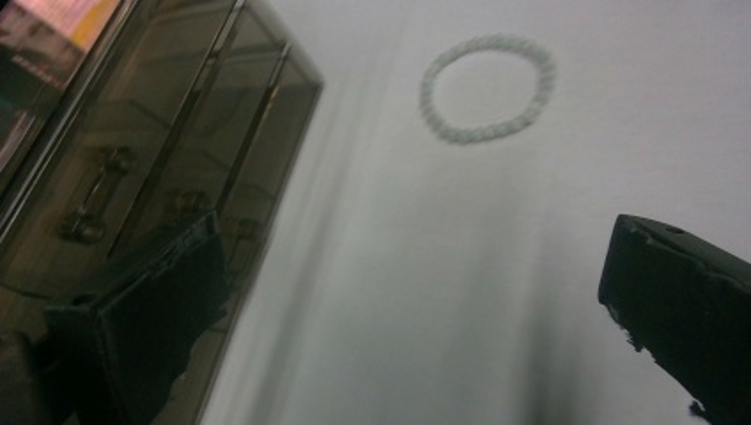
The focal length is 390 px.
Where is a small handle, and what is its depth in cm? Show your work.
Location: (82, 227)
Endpoints: (75, 239), (131, 151)
Apparent span = sqrt((131 - 75)^2 + (239 - 151)^2) = 104 px
True span ≈ 3.5 cm
Depth = focal length * true span / apparent span = 390 * 3.5 / 104 = 13.1 cm
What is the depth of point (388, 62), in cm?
22.3
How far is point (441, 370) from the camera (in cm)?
14.7
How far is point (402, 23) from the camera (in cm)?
23.1
